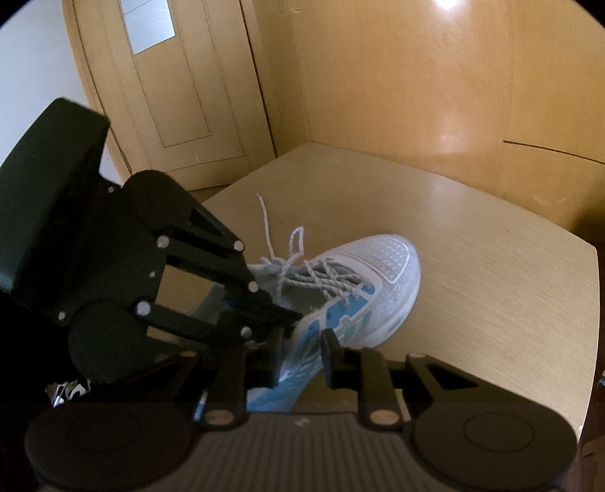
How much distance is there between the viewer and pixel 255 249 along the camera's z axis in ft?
1.241

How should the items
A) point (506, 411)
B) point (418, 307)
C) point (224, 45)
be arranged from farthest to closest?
point (224, 45) → point (418, 307) → point (506, 411)

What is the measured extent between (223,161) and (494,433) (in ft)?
4.000

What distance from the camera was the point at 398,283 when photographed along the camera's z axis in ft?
0.676

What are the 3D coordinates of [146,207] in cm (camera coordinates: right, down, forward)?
(-8.1, -2.9, 12.9)

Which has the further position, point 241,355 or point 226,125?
point 226,125

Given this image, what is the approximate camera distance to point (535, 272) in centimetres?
27.6

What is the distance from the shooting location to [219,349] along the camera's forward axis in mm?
139

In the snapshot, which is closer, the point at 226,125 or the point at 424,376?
the point at 424,376

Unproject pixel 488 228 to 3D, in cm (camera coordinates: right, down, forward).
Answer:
(27.1, -5.1, 34.3)

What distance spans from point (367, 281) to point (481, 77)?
450mm

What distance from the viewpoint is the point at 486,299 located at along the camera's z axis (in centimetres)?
26.8

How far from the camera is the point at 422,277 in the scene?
1.003ft

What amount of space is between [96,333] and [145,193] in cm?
7.6

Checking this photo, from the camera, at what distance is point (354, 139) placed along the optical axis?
1.788 ft

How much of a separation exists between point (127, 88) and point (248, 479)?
52.07 inches

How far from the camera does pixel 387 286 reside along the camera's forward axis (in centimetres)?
20.0

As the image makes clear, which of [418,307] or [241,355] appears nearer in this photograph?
[241,355]

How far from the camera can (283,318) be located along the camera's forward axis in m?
0.167

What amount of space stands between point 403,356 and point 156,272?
220 mm

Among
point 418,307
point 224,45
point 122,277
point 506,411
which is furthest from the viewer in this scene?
point 224,45

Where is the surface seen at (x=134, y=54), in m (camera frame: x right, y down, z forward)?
(-0.661, -0.825, 0.730)

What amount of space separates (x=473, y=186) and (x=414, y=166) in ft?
0.439
